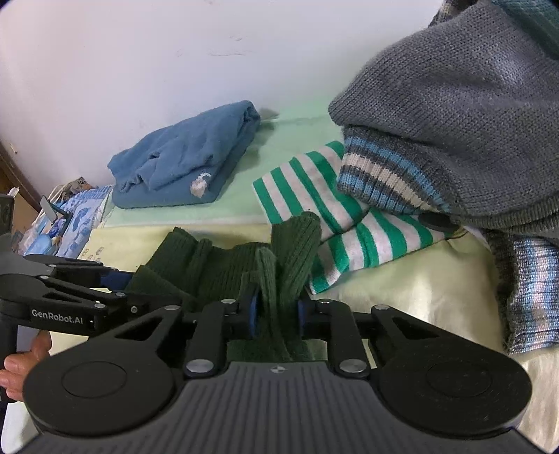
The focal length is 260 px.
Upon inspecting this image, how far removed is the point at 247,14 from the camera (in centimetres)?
26.6

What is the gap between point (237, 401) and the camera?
43 millimetres

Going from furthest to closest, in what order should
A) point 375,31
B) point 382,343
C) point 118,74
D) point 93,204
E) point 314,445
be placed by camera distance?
point 93,204 → point 118,74 → point 375,31 → point 382,343 → point 314,445

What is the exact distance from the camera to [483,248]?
13.0 centimetres

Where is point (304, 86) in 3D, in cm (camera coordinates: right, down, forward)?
(3.7, -20.0, 33.1)

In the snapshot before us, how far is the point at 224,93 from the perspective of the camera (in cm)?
38.1

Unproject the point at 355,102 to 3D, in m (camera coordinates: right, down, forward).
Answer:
(0.048, -0.077, 0.144)

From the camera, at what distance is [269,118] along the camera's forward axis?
38.8 cm

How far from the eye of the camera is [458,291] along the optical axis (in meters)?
0.123

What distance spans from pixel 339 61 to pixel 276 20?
0.103 metres

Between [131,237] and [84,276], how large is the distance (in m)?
0.145

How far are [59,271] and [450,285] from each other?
0.283 m

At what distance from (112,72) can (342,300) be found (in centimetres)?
59.6

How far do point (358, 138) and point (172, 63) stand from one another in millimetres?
381

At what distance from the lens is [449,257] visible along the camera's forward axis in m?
0.138

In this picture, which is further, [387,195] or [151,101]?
[151,101]

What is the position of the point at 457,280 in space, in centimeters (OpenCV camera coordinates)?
(10.8, 3.3, 12.8)

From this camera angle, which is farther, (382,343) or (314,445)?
(382,343)

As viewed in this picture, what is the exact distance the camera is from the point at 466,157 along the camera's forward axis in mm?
114

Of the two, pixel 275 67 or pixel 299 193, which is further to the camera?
pixel 275 67

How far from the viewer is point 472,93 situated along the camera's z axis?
0.095 m

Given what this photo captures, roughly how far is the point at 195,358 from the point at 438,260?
149mm

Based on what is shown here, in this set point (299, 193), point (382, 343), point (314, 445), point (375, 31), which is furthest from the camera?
point (375, 31)
